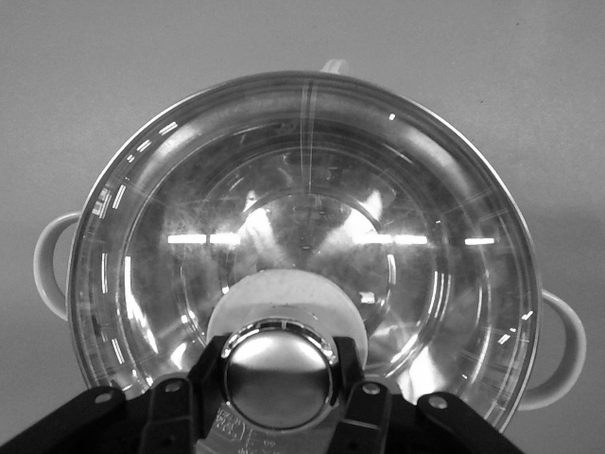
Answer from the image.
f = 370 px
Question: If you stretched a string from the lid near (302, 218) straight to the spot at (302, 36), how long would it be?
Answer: approx 170 mm

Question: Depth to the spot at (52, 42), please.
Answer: 315 mm.

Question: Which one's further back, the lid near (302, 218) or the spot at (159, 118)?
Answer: The lid near (302, 218).

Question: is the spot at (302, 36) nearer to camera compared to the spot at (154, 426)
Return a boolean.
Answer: false

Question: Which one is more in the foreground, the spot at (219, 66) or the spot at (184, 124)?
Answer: The spot at (184, 124), I think.

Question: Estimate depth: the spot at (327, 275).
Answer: I'd say 223 mm.

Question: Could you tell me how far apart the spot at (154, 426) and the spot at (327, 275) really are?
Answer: About 144 mm, straight-line.

